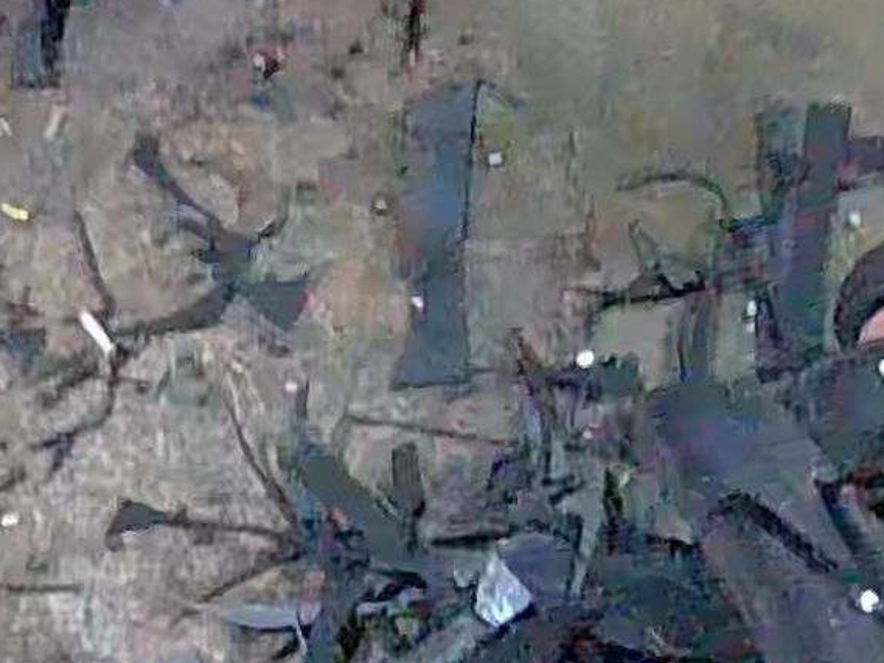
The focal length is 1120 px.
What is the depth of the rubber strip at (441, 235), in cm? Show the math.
Opposite edges: (439, 86), (427, 387)
Actual size ≈ 20.8 cm
Size in pixels = √((439 - 427)² + (387 - 86)²) = 301 px
Depth = focal length · actual size / size in pixels = 1120 · 20.8 / 301 = 77.4 cm
